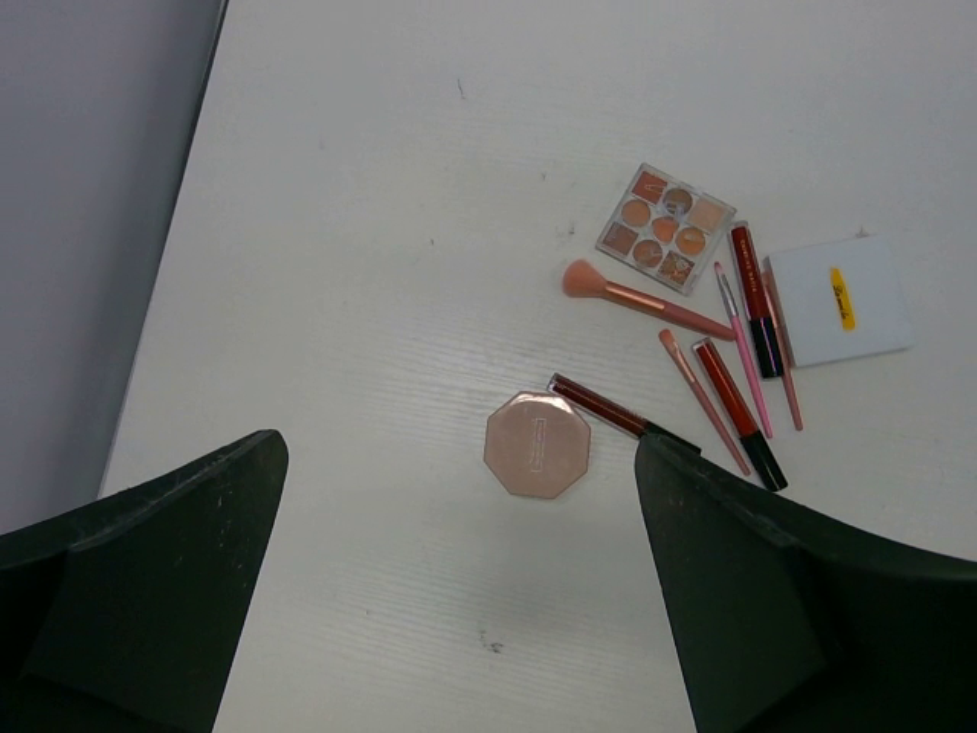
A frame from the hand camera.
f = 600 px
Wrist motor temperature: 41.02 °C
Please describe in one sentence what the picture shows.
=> Several cosmetic items and a square white object lie on a pale surface, with two dark gripper fingers visible at the lower edge.
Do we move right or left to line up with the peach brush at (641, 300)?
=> right
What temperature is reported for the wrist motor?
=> 41.02 °C
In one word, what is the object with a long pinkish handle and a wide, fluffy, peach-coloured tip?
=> Brush
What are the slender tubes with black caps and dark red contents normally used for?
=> Colouring the lips
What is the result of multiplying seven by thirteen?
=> Ninety-one
